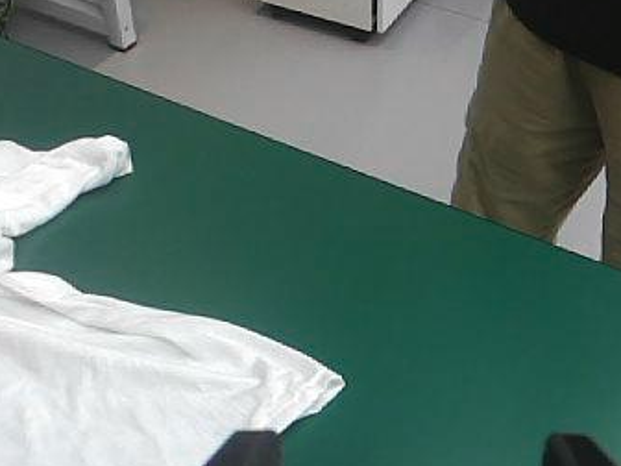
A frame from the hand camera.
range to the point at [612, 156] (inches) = 36.9
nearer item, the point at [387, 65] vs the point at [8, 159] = point at [8, 159]
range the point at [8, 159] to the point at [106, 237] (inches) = 5.4
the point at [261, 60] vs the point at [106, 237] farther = point at [261, 60]
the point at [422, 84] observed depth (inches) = 94.4
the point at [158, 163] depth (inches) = 34.7
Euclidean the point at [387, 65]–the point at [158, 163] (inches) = 65.8
